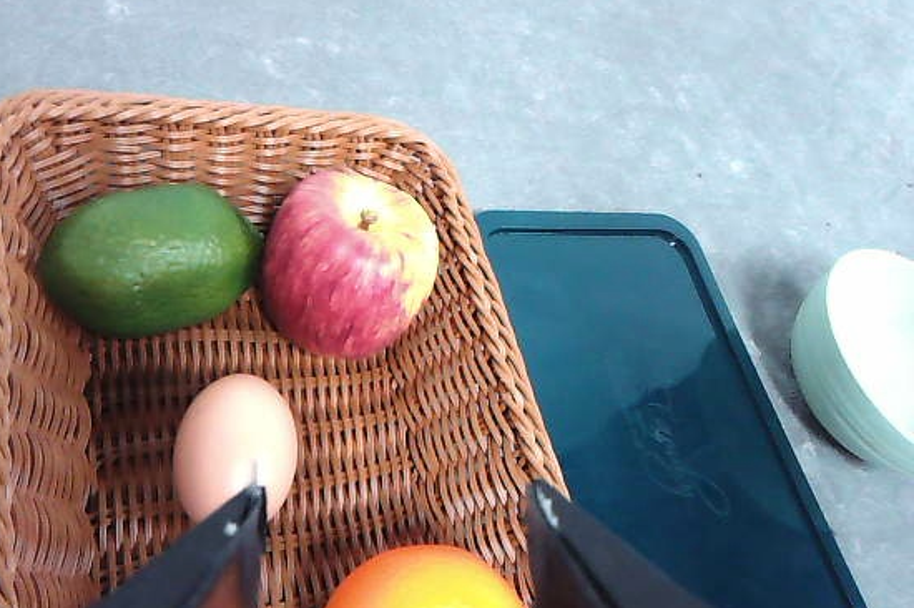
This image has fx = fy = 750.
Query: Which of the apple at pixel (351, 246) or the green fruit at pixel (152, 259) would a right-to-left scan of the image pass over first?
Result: the apple
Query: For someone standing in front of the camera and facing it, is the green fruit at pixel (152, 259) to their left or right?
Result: right
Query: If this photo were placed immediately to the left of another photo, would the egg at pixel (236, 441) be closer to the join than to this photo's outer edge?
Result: no
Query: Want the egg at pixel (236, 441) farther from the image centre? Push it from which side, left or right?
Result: right
